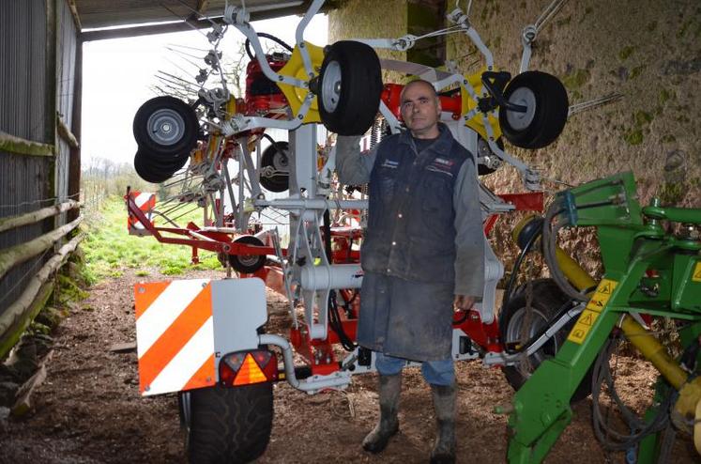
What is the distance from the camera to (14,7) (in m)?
4.76

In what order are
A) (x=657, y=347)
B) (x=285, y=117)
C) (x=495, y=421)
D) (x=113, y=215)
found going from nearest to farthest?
(x=657, y=347) → (x=495, y=421) → (x=285, y=117) → (x=113, y=215)

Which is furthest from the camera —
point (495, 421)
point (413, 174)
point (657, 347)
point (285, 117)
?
point (285, 117)

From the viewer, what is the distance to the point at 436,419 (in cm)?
331

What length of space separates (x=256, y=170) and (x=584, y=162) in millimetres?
3262

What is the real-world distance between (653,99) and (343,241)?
3.20m

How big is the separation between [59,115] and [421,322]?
5903 millimetres

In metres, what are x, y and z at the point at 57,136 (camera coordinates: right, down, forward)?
(-3.51, -1.14, 6.73)

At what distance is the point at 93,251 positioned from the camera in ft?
36.7

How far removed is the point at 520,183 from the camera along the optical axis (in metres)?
6.64

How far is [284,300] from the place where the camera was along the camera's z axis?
26.3 feet

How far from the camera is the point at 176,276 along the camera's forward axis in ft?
33.1

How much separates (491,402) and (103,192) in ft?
55.6

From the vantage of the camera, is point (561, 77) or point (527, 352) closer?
point (527, 352)

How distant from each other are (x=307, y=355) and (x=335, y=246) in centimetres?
289

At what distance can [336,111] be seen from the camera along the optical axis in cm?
301

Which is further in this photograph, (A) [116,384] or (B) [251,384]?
(A) [116,384]

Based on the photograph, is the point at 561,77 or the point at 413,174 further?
the point at 561,77

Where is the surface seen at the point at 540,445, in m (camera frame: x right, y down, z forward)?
(0.84, 0.95, 2.50)

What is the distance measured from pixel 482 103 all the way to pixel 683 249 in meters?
1.78

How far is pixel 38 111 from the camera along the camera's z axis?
5.68 metres

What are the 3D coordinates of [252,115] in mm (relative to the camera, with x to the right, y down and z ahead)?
(-786, -941, 4520)

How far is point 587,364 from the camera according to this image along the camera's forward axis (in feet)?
7.75
